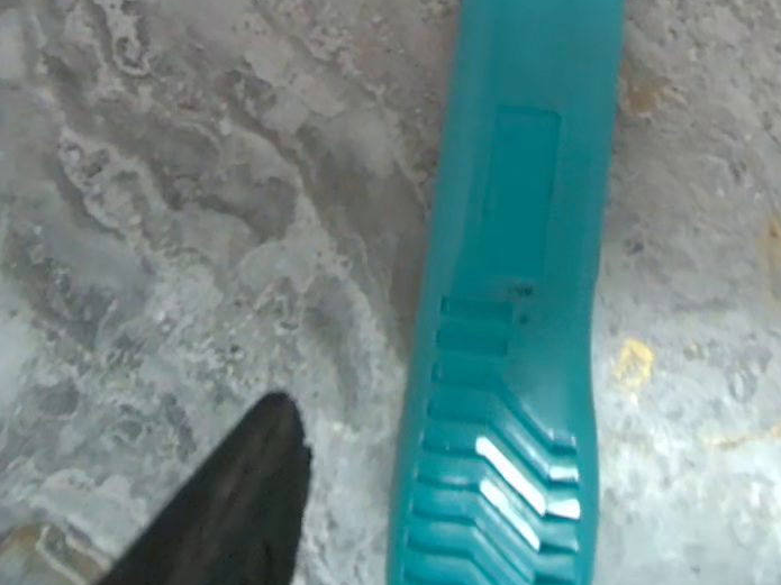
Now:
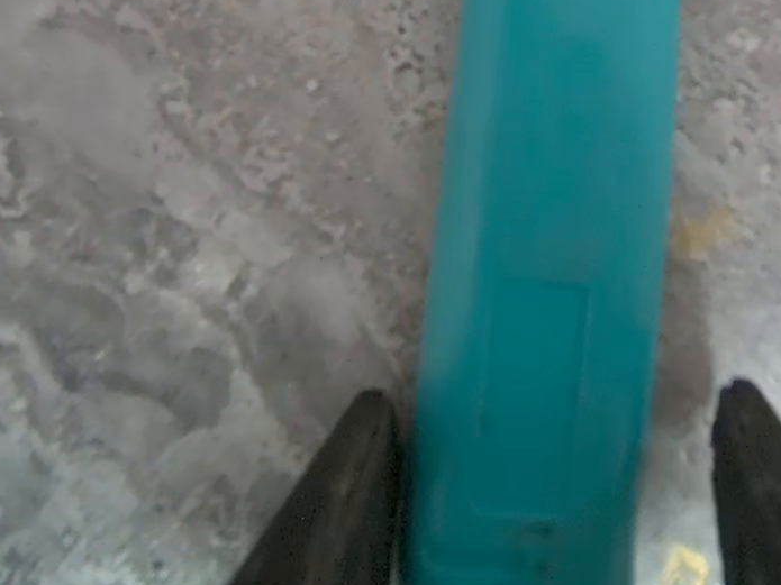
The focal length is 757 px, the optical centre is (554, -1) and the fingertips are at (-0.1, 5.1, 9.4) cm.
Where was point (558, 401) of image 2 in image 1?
[538, 196]
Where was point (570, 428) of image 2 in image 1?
[547, 217]
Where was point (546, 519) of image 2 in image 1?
[528, 282]
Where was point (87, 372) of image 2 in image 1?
[188, 195]
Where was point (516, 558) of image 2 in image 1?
[506, 310]
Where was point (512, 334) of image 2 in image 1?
[507, 146]
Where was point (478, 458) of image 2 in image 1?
[480, 236]
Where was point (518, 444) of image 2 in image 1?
[510, 227]
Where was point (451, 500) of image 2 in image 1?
[460, 267]
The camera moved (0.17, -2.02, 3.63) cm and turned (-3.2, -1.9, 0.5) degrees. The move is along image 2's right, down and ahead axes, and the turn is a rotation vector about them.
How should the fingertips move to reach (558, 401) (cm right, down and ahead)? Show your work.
Match in image 1: (538, 196)
Lens distortion: small
With the camera's turn undone = (538, 196) rotated by (3.2, 1.9, -0.5) degrees = (565, 151)
Disparity in y = 151 − 401 = -250 px
Pixels from centre = 151 − (-1) = 152 px
Depth = (focal length × move down − pixels from centre × move ahead) ÷ disparity = (757 × (-2.02) − 152 × 3.63) ÷ (-250) = (-1529.14 − 551.76) ÷ (-250) = -2080.9 ÷ (-250) = 8.3 cm
Right of the camera ≈ 0.1 cm
Down from the camera ≈ 4.1 cm
From the fingertips = (right, down, depth) − fingertips = (0.1, 4.1, 8.3) − (-0.1, 5.1, 9.4) = (0.2, -1.0, -1.1) cm
Would closing now pinch that exact spot? maybe
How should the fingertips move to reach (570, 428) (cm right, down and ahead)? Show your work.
Match in image 1: (547, 217)
Lens distortion: small
With the camera's turn undone = (547, 217) rotated by (3.2, 1.9, -0.5) degrees = (574, 172)
Disparity in y = 172 − 428 = -256 px
Pixels from centre = 172 − (-1) = 173 px
Depth = (focal length × move down − pixels from centre × move ahead) ÷ disparity = (757 × (-2.02) − 173 × 3.63) ÷ (-256) = (-1529.14 − 627.99) ÷ (-256) = -2157.13 ÷ (-256) = 8.4 cm
Right of the camera ≈ 0.2 cm
Down from the camera ≈ 4.5 cm
From the fingertips = (right, down, depth) − fingertips = (0.2, 4.5, 8.4) − (-0.1, 5.1, 9.4) = (0.3, -0.6, -1.0) cm
Would closing now pinch that exact spot? yes
